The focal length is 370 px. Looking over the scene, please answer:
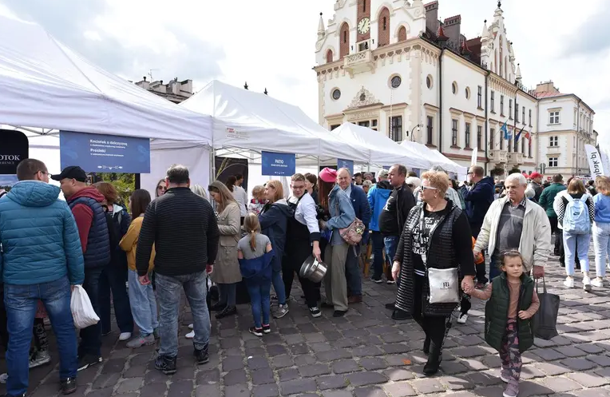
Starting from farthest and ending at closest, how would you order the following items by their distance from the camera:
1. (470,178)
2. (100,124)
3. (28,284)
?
(470,178)
(100,124)
(28,284)

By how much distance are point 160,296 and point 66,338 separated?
72cm

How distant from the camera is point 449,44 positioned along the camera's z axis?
97.8 ft

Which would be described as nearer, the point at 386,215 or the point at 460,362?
the point at 460,362

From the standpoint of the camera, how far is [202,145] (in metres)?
5.72

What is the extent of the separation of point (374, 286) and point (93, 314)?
4.15 m

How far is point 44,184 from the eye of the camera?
2.70 m

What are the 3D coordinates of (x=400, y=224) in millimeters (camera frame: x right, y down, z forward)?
(1211, 324, 4618)

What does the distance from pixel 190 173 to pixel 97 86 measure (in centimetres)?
187

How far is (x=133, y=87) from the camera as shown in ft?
17.6

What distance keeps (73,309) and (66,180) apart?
1135mm

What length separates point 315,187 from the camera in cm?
607

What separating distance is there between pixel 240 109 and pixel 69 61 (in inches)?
112

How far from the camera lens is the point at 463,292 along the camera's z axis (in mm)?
3005

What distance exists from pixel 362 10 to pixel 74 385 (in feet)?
98.4

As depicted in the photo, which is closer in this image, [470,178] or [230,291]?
[230,291]

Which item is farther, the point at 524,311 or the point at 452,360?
the point at 452,360

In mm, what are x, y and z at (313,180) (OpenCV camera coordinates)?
(139, -300, 5972)

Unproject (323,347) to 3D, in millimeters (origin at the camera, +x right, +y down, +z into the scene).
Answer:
(189, 1490, 3659)

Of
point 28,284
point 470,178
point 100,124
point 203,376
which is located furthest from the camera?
point 470,178

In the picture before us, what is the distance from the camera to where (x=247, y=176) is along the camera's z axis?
9076 millimetres

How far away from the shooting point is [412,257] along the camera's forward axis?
3.03 metres

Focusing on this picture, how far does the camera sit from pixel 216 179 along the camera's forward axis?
8073mm
